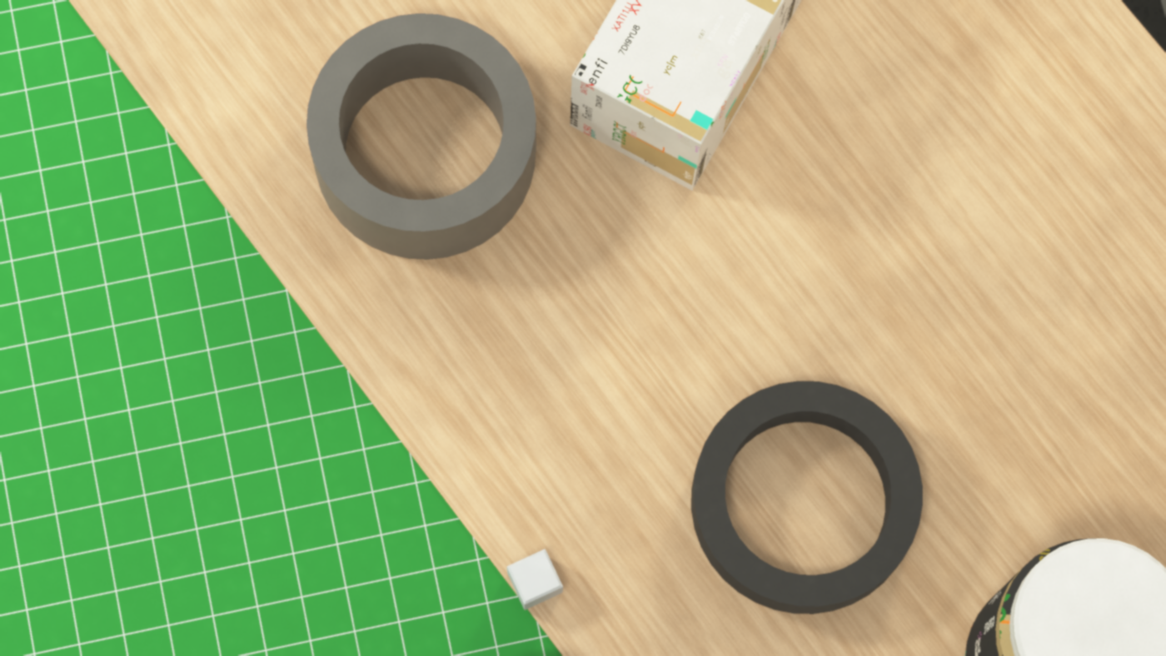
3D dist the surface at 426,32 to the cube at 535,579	0.26 m
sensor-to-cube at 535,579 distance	1.29 m
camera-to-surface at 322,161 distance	1.30 m
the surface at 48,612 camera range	1.30 m
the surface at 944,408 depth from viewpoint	1.33 m
